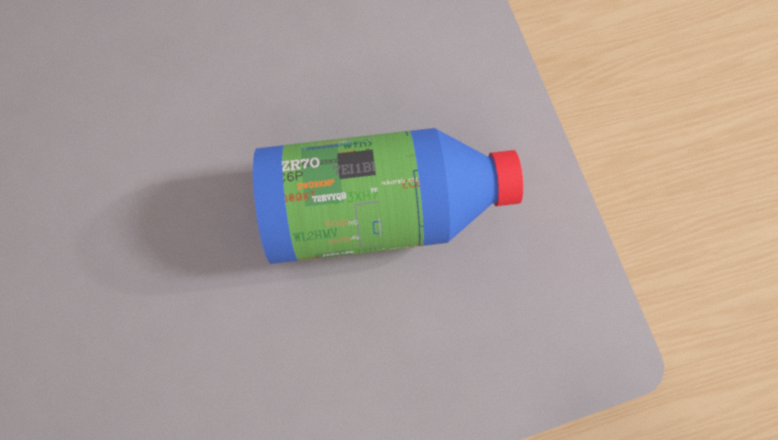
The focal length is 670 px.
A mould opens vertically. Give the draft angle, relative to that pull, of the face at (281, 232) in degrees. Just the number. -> 47
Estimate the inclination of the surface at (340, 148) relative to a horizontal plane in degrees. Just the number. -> 35
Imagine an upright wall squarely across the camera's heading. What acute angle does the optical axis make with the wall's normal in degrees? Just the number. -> 75
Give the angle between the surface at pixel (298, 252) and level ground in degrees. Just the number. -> 73
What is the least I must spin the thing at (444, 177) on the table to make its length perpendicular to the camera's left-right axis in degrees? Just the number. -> 83
